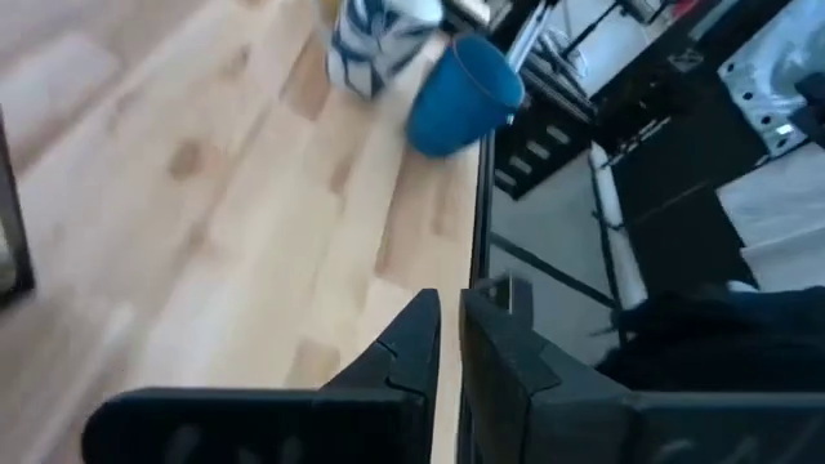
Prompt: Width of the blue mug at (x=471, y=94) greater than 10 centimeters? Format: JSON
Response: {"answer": false}

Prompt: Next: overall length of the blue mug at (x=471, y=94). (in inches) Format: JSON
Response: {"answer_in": 4.9}

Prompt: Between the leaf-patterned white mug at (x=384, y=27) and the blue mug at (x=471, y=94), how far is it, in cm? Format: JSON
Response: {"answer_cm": 9.3}

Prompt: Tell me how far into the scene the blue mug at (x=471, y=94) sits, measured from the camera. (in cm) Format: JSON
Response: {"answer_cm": 36.7}

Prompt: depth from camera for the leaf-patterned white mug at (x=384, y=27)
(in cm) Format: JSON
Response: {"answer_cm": 35.3}

